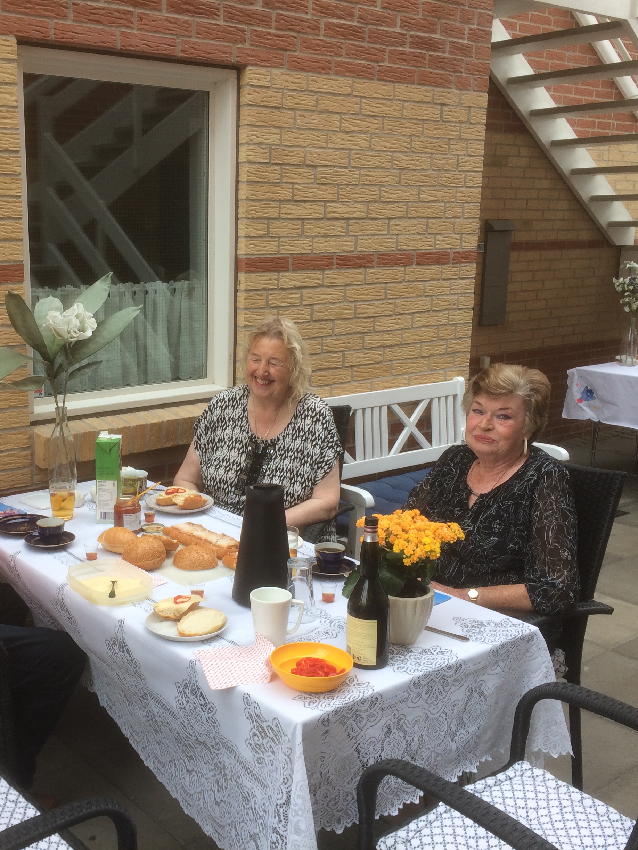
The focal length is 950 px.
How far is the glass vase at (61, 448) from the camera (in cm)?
300.1
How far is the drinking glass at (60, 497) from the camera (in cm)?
278.8
